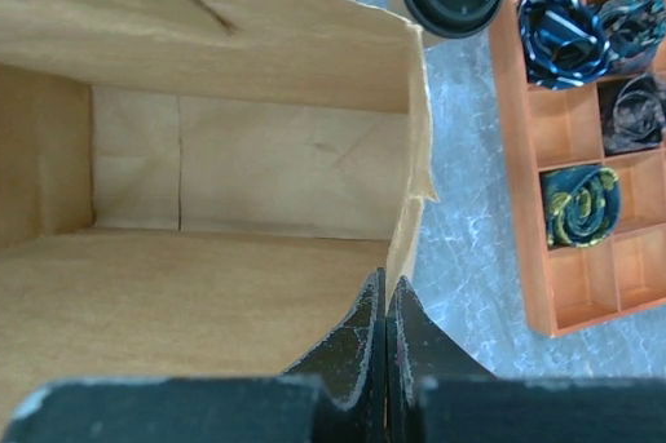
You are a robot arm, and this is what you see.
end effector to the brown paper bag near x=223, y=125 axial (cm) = 24.0
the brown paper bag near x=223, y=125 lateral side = left
